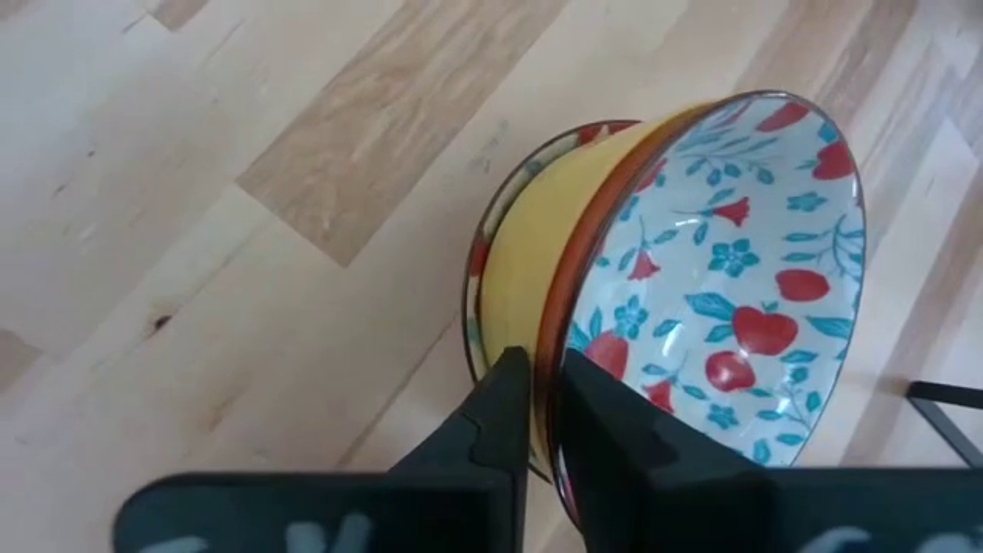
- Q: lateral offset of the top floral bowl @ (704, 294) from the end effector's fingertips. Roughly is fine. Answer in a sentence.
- The left/right gap between the gripper fingers and the top floral bowl measures 0.06 metres right.
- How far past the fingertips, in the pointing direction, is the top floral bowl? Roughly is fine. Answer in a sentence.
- The along-axis distance from the fingertips to the top floral bowl works out to 0.06 metres.
